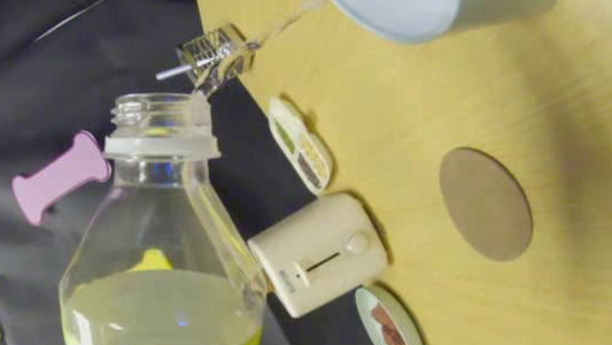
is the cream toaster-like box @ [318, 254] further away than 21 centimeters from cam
Yep
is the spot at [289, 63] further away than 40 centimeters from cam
Yep
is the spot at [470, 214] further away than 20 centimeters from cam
Yep
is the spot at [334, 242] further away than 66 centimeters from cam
Nope
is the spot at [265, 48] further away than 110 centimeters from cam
Nope
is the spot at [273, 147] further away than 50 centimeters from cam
Yep
